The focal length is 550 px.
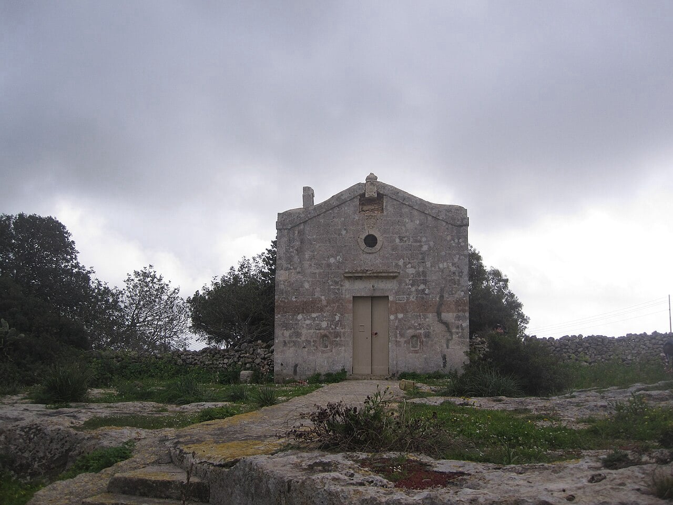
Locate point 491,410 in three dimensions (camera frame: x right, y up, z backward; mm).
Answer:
(2189, -2226, -7750)

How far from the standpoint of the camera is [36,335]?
62.4 ft

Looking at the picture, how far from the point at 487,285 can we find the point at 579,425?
21.7m

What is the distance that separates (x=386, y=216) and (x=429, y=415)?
10830mm

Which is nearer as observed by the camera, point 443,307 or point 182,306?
point 443,307

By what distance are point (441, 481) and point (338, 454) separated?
3.29 ft

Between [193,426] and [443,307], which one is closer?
[193,426]

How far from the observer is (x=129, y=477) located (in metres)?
5.23

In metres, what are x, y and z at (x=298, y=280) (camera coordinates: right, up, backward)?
(-1.20, -0.89, -17.31)

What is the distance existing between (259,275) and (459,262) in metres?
9.80

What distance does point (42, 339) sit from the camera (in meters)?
18.4

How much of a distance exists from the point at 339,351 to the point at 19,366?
9814mm

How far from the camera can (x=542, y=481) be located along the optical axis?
11.6ft

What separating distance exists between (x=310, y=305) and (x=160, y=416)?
8718 millimetres

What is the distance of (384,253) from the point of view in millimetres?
17156

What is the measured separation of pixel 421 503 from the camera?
10.9ft

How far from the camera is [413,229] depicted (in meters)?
17.2

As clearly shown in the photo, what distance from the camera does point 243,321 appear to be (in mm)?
21734

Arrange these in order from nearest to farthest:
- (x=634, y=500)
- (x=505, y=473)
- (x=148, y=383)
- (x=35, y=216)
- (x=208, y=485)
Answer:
(x=634, y=500), (x=505, y=473), (x=208, y=485), (x=148, y=383), (x=35, y=216)

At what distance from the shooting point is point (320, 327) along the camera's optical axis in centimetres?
1697

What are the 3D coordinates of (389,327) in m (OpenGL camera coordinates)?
(1.62, -2.30, -16.84)

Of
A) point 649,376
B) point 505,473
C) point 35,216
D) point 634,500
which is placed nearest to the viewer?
point 634,500

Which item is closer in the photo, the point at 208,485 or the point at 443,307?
the point at 208,485
